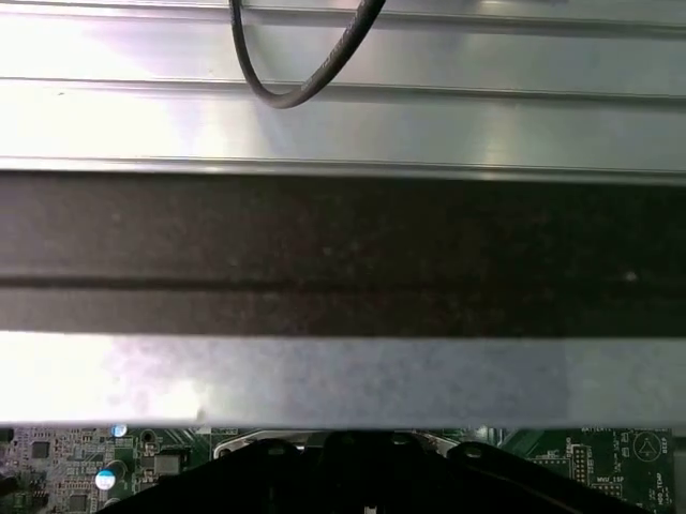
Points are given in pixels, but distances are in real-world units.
Between the point at (479,15) and the point at (510,67), what's the distance? Reply in plain English.
From the point at (479,15) to the point at (510,67) it is 32 mm.
Find the depth of the point at (103,111). Reply in plain English.
The point at (103,111) sits 216 mm from the camera.
Quick one: depth of the point at (20,17)? Reply in plain English.
By my estimate, the point at (20,17) is 214 mm from the camera.
What is the distance between the camera and the point at (479,15)? Reply in plain English.
From the lens, the point at (479,15) is about 222 mm away.
please estimate depth for the point at (48,47)
Reply in plain English.
The point at (48,47) is at a depth of 214 mm.
Work out how far the point at (176,133) is from the camera's viewpoint. Reply in plain English.
Along the camera's viewing axis, the point at (176,133) is 218 mm out.
